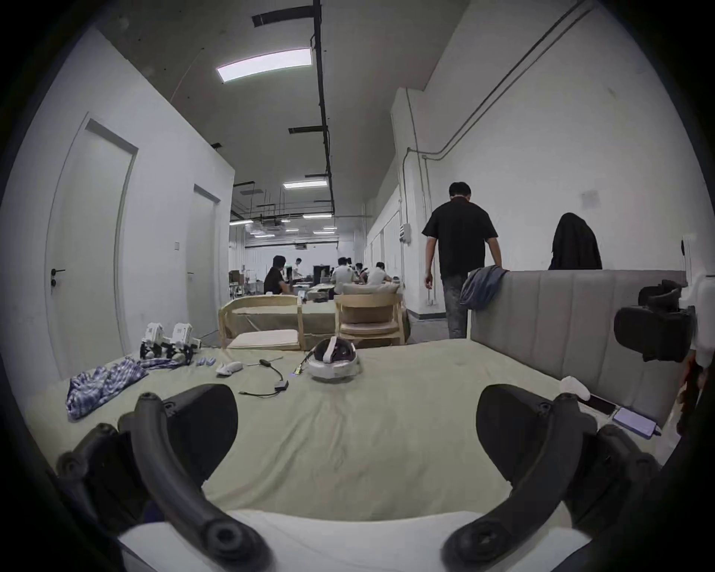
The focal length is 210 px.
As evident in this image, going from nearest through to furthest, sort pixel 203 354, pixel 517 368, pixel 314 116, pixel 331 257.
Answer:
pixel 517 368 → pixel 203 354 → pixel 314 116 → pixel 331 257

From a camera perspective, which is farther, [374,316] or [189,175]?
[189,175]

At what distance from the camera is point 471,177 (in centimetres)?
269.7

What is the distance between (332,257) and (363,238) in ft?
4.094

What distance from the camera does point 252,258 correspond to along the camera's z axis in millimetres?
6602

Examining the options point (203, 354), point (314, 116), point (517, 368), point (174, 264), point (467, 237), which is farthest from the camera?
point (314, 116)

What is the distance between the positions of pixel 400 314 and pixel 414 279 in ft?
8.087

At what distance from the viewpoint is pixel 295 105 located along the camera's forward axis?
3.646 meters

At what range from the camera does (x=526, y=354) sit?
0.638m

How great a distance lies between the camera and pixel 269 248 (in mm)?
6675

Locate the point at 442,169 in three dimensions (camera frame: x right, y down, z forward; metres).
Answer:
(1.662, -2.281, 3.511)

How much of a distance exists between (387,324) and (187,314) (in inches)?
101.33

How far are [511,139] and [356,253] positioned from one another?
5.775 meters

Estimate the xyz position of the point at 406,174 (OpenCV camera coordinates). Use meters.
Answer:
(1.021, -2.327, 3.927)

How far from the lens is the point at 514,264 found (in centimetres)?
207.6

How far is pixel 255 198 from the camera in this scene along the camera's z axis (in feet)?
23.240

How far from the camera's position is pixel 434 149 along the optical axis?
11.723ft

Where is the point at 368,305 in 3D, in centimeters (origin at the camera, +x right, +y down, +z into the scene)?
(7.6, 13.2, 147.5)

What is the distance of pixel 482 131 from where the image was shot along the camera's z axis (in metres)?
2.145

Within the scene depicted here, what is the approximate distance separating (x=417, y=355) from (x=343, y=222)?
6.730 m

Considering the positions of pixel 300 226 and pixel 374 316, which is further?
pixel 300 226

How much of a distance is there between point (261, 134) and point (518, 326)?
261.75 inches

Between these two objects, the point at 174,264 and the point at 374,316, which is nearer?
the point at 374,316
